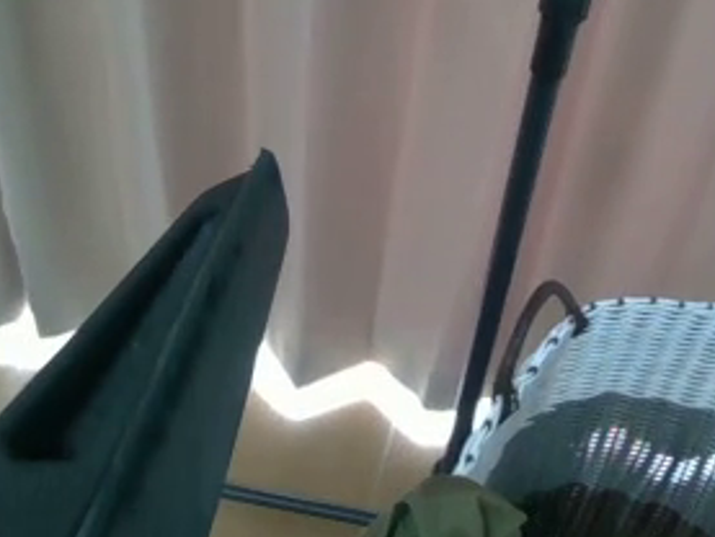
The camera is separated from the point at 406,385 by 126.5 centimetres.
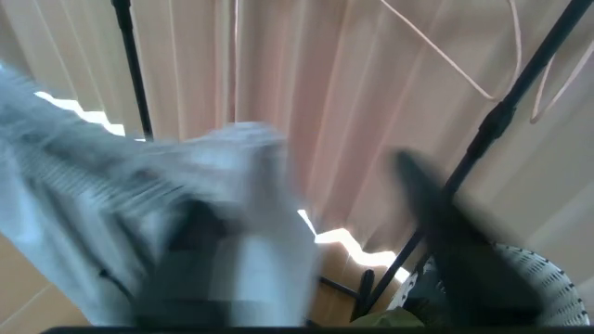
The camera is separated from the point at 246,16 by 80.0 centimetres.
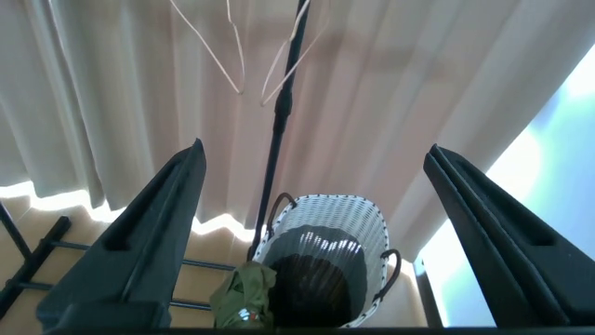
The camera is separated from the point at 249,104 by 95.5 centimetres.
